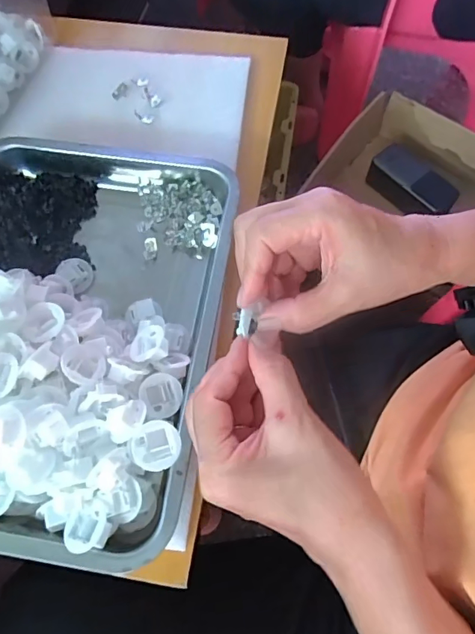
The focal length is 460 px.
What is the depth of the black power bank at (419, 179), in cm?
71.6
